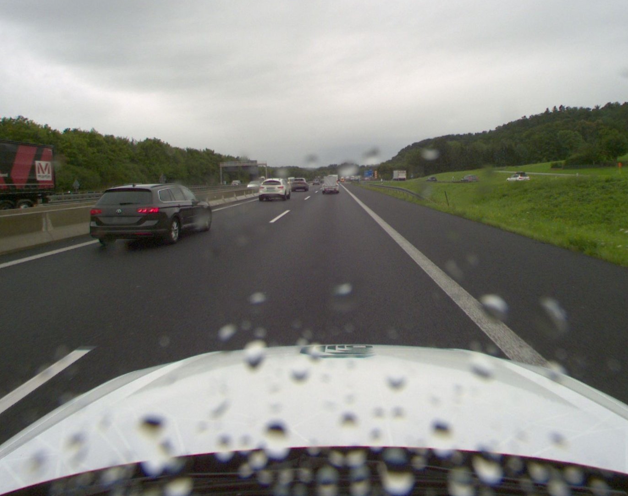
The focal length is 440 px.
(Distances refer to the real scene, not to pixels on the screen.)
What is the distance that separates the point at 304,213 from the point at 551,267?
13.1 metres

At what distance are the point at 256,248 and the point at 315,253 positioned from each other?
161 cm

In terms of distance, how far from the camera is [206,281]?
22.8 ft

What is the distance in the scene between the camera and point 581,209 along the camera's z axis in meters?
15.8

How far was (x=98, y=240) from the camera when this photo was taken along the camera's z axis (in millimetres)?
9450

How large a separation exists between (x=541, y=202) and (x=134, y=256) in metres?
17.4

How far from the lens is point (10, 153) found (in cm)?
2166

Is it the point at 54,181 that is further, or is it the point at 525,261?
the point at 54,181

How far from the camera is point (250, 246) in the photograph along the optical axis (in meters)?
10.2

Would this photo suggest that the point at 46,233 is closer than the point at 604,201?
Yes

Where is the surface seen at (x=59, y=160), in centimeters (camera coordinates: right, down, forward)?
(-1450, -501, 2546)

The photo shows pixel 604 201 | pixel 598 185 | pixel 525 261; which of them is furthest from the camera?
pixel 598 185

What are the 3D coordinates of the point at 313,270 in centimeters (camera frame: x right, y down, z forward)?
(0, 34, 752)

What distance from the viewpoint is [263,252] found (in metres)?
9.50

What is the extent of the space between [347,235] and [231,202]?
19.6 meters

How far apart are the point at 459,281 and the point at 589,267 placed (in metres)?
2.58

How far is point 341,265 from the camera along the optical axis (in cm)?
788

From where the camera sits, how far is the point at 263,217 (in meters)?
17.8

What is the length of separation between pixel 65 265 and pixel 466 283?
280 inches

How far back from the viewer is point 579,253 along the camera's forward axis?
8.60m

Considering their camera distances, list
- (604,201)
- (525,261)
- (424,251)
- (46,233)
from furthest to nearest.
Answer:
(604,201) > (46,233) > (424,251) > (525,261)

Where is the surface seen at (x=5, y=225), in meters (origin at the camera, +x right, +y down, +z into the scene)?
(-6.76, -0.53, 10.06)

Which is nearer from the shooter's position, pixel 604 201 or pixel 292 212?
pixel 604 201
